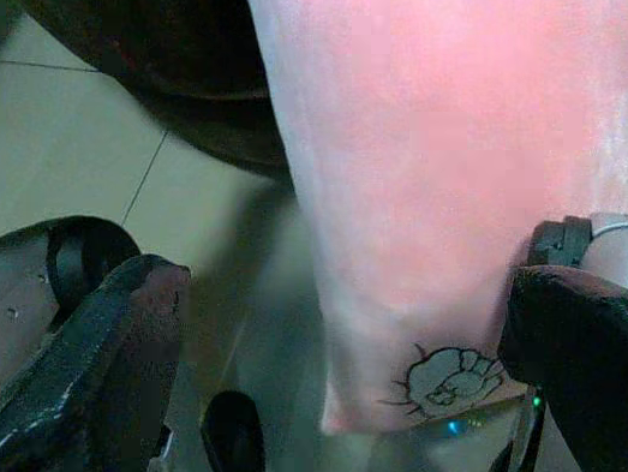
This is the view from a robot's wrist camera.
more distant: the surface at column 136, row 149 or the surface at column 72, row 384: The surface at column 136, row 149
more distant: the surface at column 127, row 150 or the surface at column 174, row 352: The surface at column 127, row 150
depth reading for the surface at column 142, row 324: 7.5 cm
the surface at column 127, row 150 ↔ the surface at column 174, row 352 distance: 69.3 cm
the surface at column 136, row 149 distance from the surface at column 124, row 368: 70.6 cm
